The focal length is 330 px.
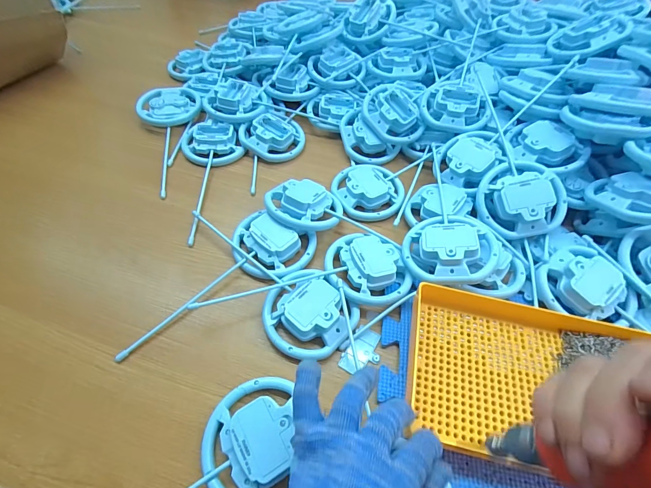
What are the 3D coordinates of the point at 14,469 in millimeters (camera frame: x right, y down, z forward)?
(-267, 194, 287)

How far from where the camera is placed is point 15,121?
641mm

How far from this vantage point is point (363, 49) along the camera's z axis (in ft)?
2.227

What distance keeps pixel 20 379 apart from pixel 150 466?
16.6 centimetres

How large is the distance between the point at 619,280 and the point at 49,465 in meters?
0.589

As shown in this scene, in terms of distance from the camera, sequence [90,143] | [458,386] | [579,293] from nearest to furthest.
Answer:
[458,386] < [579,293] < [90,143]

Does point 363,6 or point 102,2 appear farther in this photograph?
point 102,2

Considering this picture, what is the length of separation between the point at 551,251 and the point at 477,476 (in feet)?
0.888

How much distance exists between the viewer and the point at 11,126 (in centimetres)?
63.4

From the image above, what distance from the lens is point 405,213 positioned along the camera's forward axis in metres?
0.464

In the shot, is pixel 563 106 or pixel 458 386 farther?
pixel 563 106

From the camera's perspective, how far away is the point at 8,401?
0.319 m

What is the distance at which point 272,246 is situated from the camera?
40.2cm

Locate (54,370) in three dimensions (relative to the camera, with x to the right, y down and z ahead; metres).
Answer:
(-0.275, 0.128, 0.339)

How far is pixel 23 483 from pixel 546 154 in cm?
66.1

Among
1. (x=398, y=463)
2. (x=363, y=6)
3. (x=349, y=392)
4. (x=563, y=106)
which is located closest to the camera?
(x=398, y=463)

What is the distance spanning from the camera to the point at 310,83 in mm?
615

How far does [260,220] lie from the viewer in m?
0.425

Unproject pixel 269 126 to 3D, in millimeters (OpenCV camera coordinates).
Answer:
(-92, -192, 547)

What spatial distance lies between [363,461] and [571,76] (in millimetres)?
568

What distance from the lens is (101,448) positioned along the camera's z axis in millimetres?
299

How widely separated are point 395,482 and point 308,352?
0.159 metres

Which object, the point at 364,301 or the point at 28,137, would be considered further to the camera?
the point at 28,137
